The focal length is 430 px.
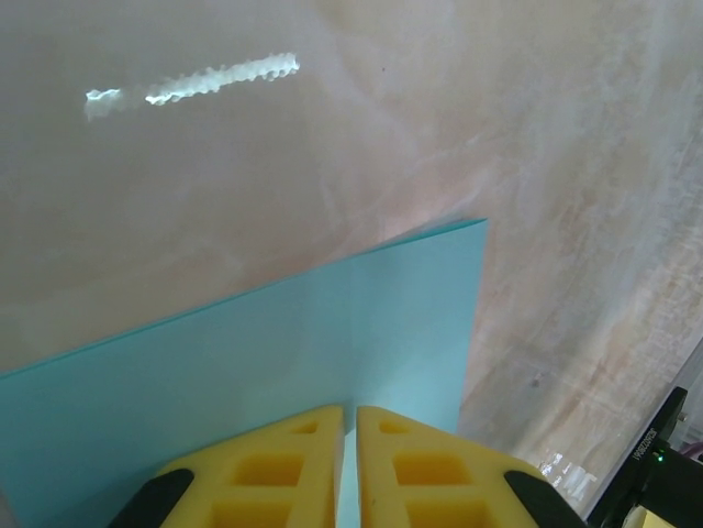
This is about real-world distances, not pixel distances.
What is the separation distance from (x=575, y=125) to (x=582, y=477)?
0.874 feet

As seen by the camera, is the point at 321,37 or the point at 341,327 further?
the point at 341,327

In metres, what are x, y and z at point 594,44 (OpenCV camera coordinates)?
(0.066, -0.059, 0.113)

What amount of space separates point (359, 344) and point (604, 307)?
0.155 meters

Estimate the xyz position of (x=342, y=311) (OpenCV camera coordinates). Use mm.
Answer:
(0, 8, 83)

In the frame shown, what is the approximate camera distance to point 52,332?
0.051 meters

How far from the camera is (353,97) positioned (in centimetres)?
6.9

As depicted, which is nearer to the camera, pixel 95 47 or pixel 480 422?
pixel 95 47

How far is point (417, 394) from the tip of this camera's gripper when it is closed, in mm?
25

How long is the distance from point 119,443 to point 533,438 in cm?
17.8

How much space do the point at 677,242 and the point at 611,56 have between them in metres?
0.175

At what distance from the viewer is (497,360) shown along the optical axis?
137 millimetres

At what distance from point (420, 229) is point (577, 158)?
0.070 metres

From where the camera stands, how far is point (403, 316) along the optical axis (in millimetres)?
96

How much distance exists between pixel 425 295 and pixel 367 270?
0.071ft

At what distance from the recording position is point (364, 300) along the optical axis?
8.6cm

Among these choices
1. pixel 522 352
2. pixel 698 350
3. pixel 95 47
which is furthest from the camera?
pixel 698 350

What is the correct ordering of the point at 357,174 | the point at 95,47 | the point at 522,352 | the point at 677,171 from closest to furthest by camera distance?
the point at 95,47 → the point at 357,174 → the point at 522,352 → the point at 677,171

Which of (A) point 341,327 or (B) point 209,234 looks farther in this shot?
(A) point 341,327

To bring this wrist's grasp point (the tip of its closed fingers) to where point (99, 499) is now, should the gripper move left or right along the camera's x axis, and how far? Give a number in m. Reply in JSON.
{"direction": "left", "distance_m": 0.037}

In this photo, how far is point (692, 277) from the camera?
313 mm

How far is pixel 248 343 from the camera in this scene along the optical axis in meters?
0.071

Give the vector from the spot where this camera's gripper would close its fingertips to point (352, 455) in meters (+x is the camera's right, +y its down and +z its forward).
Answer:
(0.001, 0.010, 0.007)

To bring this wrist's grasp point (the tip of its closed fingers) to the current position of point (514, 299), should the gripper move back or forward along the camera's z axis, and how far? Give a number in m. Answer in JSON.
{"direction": "forward", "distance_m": 0.037}

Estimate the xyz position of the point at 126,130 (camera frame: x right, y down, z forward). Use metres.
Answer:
(-0.025, -0.016, 0.050)

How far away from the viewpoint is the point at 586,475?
0.294 metres

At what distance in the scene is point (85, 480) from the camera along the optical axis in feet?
0.198
